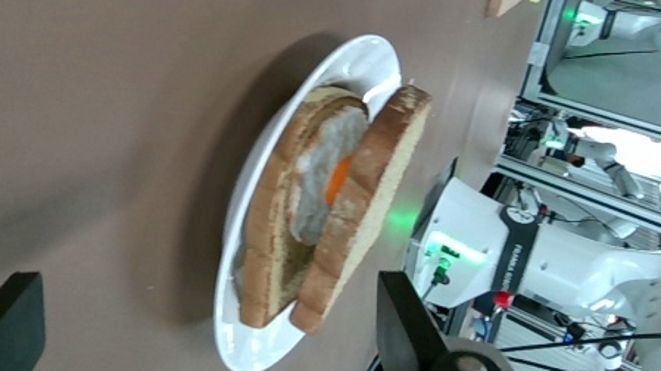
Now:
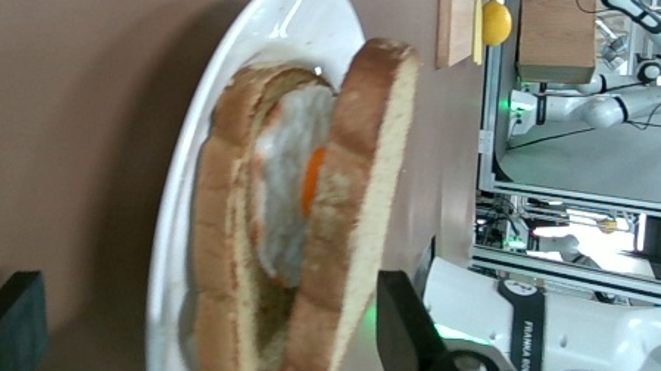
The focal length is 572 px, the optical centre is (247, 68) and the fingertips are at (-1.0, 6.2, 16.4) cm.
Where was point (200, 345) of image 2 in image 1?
[245, 281]
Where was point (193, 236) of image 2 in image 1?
[248, 214]
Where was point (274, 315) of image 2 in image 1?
[296, 263]
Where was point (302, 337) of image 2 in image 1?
[311, 288]
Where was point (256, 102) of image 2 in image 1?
[302, 132]
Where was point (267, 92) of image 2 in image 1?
[310, 124]
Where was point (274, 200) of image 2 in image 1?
[305, 197]
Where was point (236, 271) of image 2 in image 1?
[273, 241]
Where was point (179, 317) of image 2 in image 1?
[233, 263]
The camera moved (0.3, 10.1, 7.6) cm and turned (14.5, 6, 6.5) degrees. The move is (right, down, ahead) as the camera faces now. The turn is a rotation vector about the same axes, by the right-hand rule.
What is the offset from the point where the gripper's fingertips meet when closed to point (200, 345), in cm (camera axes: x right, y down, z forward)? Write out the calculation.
Match in image 1: (245, 281)
Lens distortion: small
Without the rotation = (245, 281) rotated by (-14.5, -6, -6.5) degrees = (217, 471)
Parallax in y = 471 - 345 = 126 px
Pixels from centre = 471 - 68 = 403 px
Depth = (focal length * move down - pixels from centre * move ahead) / parallax = (572 * 10.1 - 403 * 7.6) / 126 = (5777.2 - 3062.8) / 126 = 2714.4 / 126 = 21.5 cm
Right of the camera = (x - centre x) * depth / focal length = (200 - 247) * 21.5 / 572 = -1.8 cm
Down from the camera = (y - centre y) * depth / focal length = (345 - 68) * 21.5 / 572 = 10.4 cm
Offset = (right, down, depth) - fingertips = (-1.8, 10.4, 21.5) - (-1.0, 6.2, 16.4) = (-0.8, 4.2, 5.1) cm
Is that point where the fingertips would close? no
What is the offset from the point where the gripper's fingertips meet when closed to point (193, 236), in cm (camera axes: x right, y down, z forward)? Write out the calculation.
Match in image 1: (248, 214)
Lens distortion: small
Without the rotation = (248, 214) rotated by (-14.5, -6, -6.5) degrees = (212, 386)
Parallax in y = 386 - 236 = 150 px
Pixels from centre = 386 - 68 = 318 px
Depth = (focal length * move down - pixels from centre * move ahead) / parallax = (572 * 10.1 - 318 * 7.6) / 150 = (5777.2 - 2416.8) / 150 = 3360.4 / 150 = 22.4 cm
Right of the camera = (x - centre x) * depth / focal length = (193 - 247) * 22.4 / 572 = -2.1 cm
Down from the camera = (y - centre y) * depth / focal length = (236 - 68) * 22.4 / 572 = 6.6 cm
Offset = (right, down, depth) - fingertips = (-2.1, 6.6, 22.4) - (-1.0, 6.2, 16.4) = (-1.1, 0.4, 6.0) cm
Is that point where the fingertips would close? no
